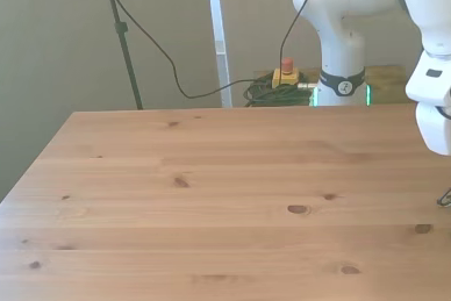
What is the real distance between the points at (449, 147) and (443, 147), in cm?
0.9
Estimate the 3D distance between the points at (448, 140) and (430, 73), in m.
0.086
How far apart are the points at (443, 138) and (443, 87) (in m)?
0.068
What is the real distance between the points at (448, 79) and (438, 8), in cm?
8.4
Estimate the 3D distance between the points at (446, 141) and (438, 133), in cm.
1.7
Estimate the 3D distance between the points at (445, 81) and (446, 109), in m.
0.034
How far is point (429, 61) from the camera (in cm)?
56.9
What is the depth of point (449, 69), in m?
0.542
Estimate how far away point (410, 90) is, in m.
0.570
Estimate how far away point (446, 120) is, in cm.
55.4
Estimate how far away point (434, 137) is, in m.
0.577
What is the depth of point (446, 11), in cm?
50.1
